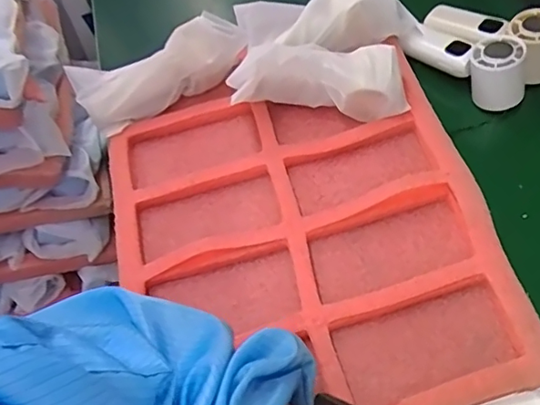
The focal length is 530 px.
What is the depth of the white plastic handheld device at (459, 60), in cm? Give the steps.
Endpoints: (401, 42), (526, 58)
Physical span ≈ 13.6 cm
Span in the image = sqrt((526 - 401)^2 + (58 - 42)^2) = 126 px
Depth = focal length * physical span / span in the image = 530 * 13.6 / 126 = 57.2 cm
